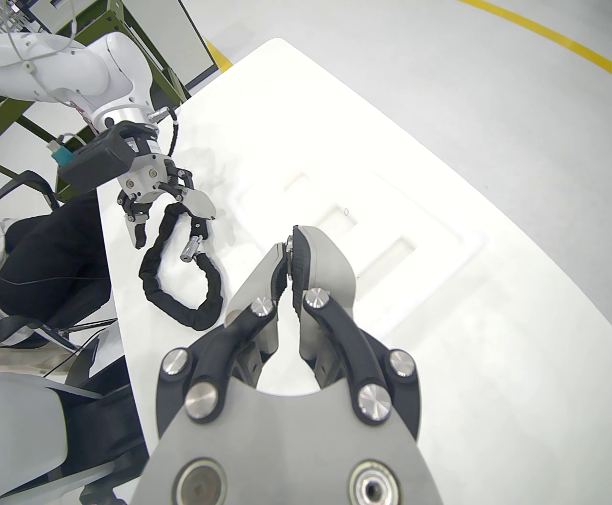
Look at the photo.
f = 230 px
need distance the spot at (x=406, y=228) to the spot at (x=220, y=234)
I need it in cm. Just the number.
29.8
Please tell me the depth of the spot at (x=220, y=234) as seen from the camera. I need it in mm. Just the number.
404
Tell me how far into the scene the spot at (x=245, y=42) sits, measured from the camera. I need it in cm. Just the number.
159.6
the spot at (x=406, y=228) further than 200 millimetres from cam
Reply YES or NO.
YES
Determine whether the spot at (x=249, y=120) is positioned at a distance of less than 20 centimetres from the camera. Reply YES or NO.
NO
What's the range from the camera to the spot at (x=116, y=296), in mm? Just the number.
437
